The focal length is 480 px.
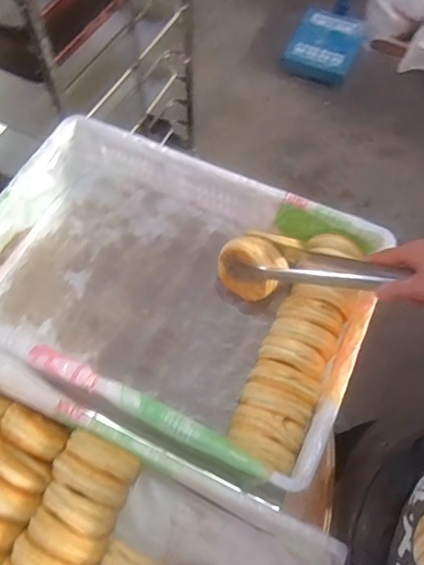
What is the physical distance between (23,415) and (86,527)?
0.533ft

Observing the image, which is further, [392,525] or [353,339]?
[353,339]

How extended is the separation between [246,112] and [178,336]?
1.62m

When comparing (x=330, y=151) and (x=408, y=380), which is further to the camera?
(x=330, y=151)

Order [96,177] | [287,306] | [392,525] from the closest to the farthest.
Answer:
[392,525] → [287,306] → [96,177]

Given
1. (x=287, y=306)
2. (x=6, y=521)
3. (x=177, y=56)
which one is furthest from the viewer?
(x=177, y=56)

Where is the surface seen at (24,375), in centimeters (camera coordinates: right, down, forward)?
(-25.0, 12.4, 63.1)

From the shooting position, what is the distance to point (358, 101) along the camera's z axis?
2181 millimetres

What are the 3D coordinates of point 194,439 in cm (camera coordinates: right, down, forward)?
(-2.3, 19.8, 59.8)

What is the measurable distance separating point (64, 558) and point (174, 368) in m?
0.30

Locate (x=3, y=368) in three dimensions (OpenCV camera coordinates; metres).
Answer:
(-0.277, 0.115, 0.627)

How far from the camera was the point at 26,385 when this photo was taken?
0.62 meters

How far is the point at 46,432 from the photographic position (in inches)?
24.49

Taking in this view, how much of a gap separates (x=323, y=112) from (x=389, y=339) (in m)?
1.13

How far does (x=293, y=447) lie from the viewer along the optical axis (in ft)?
2.05

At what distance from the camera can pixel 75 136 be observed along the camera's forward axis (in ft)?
2.89

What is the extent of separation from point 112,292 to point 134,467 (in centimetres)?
30.5

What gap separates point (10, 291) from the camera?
813 mm

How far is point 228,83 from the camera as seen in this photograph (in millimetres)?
2154

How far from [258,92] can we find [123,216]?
1.57 meters

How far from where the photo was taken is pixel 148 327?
784 millimetres

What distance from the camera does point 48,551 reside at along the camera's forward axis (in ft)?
1.80

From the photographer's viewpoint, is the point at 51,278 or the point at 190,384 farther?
the point at 51,278
